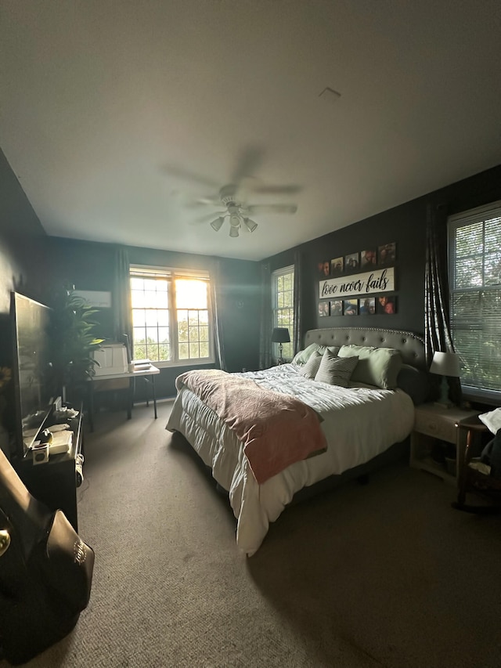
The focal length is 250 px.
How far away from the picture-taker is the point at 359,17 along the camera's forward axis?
1118mm

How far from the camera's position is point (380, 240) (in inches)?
127

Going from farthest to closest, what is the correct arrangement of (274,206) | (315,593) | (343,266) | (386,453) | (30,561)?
(343,266) → (274,206) → (386,453) → (315,593) → (30,561)

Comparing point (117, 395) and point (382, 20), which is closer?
point (382, 20)

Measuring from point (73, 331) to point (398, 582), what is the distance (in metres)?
3.69

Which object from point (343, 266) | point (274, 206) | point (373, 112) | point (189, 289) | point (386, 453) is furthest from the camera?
point (189, 289)

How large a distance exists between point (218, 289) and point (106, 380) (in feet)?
8.31

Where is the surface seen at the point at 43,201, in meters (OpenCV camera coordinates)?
(-2.24, -1.43, 2.75)

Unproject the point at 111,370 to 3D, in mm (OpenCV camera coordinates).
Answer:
(-2015, 522, 3684)

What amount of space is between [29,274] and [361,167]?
3343 mm

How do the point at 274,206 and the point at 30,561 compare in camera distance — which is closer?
the point at 30,561

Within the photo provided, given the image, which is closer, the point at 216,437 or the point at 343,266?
the point at 216,437

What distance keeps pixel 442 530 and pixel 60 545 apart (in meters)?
2.29

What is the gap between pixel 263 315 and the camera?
5312 mm

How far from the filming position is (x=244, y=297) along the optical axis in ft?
17.6

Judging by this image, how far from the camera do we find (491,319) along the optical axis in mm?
2344

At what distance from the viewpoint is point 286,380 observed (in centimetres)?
313

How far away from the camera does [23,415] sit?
5.04 feet

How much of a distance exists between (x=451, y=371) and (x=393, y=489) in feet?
3.80

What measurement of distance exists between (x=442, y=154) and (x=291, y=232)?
1.97 meters

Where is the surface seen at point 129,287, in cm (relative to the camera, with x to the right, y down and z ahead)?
(-205, -78, 430)

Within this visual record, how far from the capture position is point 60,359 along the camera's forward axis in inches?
118

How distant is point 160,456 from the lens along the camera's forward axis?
8.83 feet
